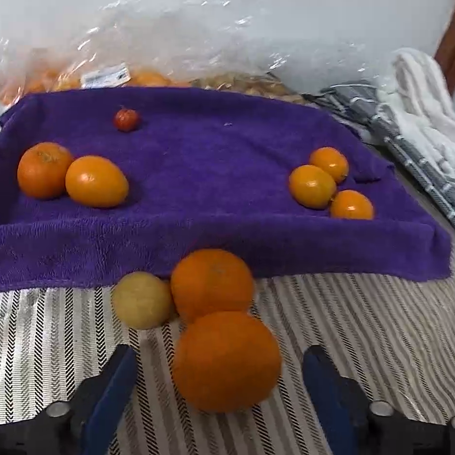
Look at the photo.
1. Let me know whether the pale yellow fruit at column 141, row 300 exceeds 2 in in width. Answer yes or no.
no
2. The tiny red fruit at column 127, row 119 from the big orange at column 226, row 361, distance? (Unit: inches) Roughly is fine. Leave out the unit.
9
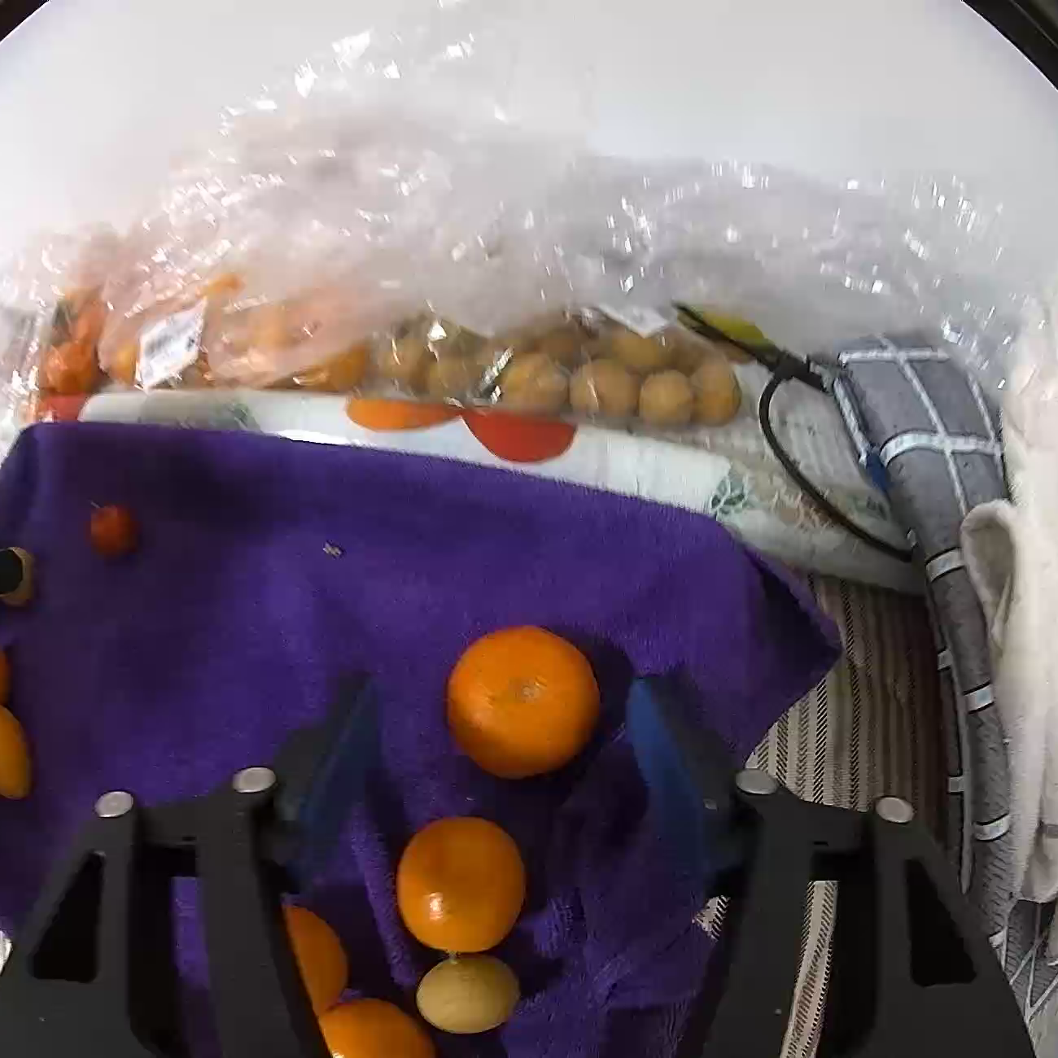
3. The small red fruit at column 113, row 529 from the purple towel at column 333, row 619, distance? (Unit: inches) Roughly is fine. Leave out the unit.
4
